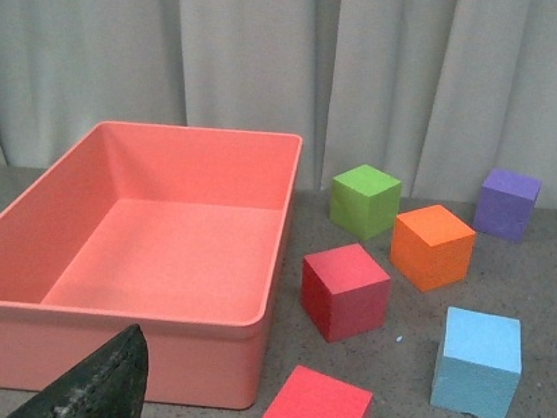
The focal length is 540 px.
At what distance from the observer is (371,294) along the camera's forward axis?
1.541ft

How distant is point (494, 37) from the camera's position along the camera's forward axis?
604 millimetres

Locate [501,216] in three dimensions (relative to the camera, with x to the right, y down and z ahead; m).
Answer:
(0.266, 0.009, 0.625)

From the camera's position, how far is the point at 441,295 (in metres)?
0.543

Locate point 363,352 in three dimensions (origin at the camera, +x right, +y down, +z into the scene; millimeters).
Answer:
(76, 129, 471)

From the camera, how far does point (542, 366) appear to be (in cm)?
45.6

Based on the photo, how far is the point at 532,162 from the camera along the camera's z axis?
0.683m

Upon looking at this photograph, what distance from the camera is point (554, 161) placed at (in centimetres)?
67.2

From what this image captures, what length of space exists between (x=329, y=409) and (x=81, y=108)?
570 mm

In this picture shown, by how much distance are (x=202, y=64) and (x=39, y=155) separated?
0.287 meters

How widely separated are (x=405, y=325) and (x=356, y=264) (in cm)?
8.0

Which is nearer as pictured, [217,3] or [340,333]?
[340,333]

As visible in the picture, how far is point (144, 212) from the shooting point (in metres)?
0.672

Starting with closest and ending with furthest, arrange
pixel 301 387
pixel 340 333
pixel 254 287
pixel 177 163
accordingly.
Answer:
pixel 301 387
pixel 340 333
pixel 254 287
pixel 177 163

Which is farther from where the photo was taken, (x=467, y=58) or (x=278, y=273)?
(x=467, y=58)

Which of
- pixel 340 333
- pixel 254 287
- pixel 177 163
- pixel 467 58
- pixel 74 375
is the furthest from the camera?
pixel 177 163

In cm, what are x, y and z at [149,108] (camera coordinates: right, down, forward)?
(-16.7, -12.9, 72.4)

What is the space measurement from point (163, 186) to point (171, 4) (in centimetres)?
21.8

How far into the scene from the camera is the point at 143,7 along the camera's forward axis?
0.664 metres

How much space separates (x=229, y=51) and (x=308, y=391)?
448 mm

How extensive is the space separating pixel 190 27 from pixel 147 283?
0.311 metres

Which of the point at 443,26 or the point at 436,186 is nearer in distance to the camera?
the point at 443,26

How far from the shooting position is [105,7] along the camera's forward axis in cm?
65.7
